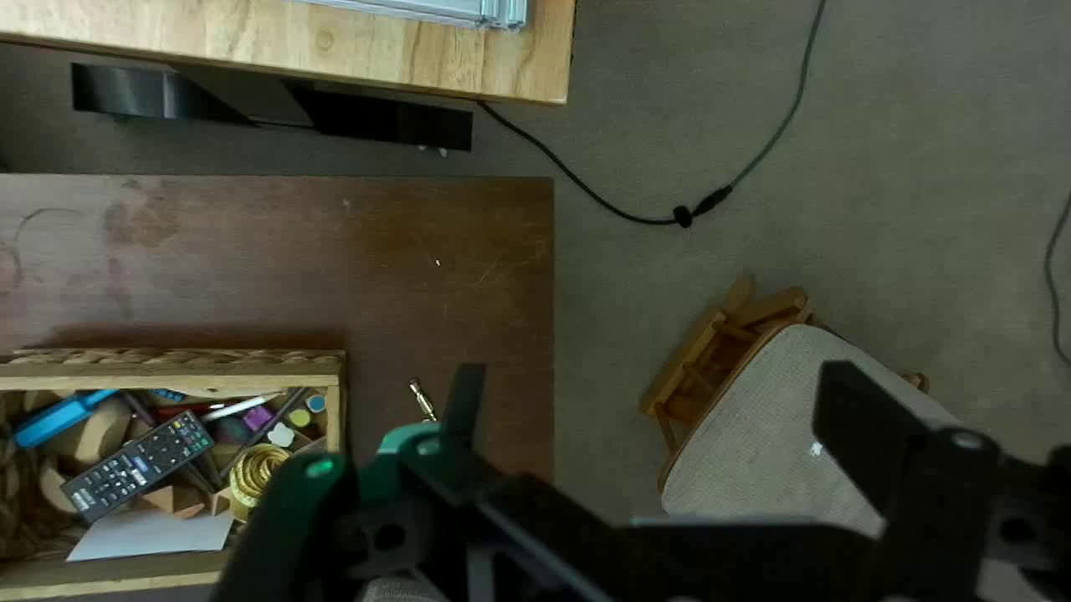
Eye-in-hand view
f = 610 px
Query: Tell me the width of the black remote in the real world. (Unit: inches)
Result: 2.0 in or so.
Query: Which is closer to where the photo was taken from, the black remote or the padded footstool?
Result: It looks like the black remote is nearer.
